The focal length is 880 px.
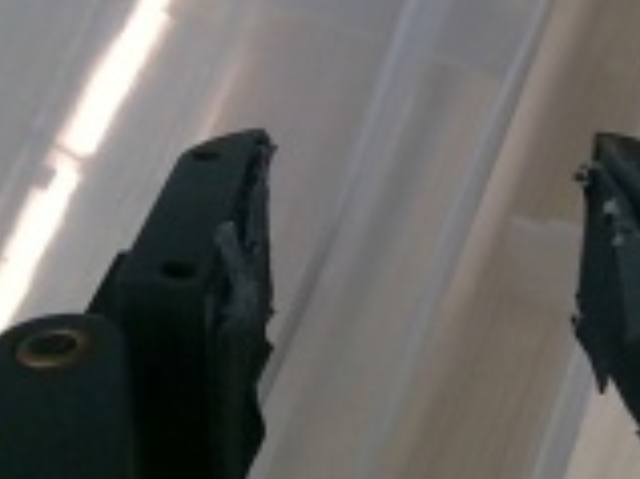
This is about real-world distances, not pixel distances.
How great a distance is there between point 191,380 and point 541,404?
191 millimetres

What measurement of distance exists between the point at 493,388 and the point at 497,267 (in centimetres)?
3.5

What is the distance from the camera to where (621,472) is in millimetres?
243

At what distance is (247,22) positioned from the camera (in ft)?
0.970

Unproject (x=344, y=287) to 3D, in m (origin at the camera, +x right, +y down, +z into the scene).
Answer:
(0.008, 0.014, 0.269)

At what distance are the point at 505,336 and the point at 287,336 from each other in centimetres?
6.5

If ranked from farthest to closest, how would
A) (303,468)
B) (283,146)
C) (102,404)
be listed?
(283,146), (303,468), (102,404)

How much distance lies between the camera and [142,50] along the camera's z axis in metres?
0.301

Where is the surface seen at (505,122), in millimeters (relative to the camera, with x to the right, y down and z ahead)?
(58, -37, 270)

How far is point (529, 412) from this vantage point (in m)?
0.251

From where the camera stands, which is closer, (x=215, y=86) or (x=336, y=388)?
(x=336, y=388)

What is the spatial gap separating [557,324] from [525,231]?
2.9 centimetres

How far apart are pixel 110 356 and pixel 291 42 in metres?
0.233

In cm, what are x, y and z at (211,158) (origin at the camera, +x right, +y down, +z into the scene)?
(-1.3, -1.0, 10.7)

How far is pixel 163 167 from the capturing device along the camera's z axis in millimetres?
290

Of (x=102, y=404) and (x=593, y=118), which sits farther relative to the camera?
(x=593, y=118)

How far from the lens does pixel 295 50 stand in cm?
29.0

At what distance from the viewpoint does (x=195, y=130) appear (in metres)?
0.290

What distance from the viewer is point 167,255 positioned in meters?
0.081

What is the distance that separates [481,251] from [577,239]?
2.9cm

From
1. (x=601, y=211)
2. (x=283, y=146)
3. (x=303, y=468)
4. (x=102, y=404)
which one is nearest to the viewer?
(x=102, y=404)

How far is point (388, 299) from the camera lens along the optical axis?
0.266 metres

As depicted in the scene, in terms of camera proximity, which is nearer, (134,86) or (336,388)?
(336,388)
